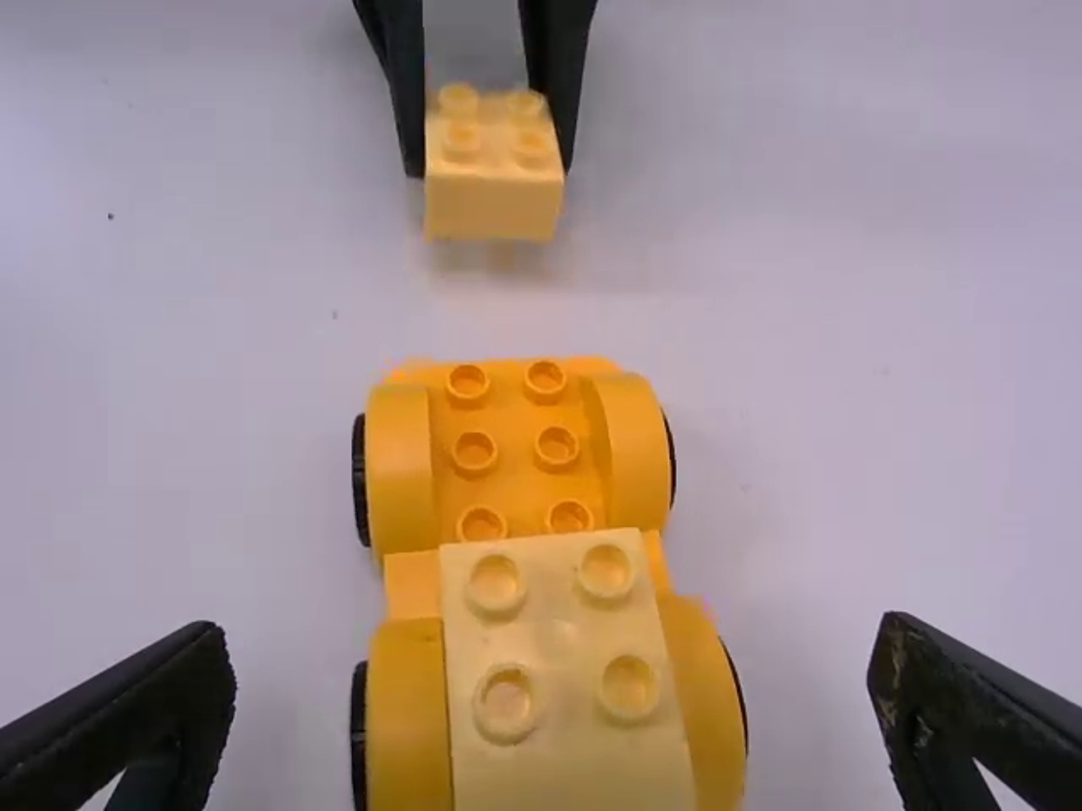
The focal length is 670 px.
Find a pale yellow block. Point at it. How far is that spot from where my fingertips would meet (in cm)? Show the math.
Where the fingertips would meet: at (547, 656), depth ~ 9.5 cm
Pale yellow block: at (550, 615), depth ~ 9.5 cm
Ahead = object depth - fingertip depth = 9.5 - 9.5 = 0.0 cm
Right of the fingertips ~ 0.0 cm
Down from the fingertips ~ -0.6 cm
Distance = sqrt(ahead**2 + right**2 + down**2) = sqrt(0.0**2 + 0.0**2 + (-0.6)**2) = 0.6 cm
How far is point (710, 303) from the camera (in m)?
0.19
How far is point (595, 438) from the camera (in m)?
0.13
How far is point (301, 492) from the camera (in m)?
0.14
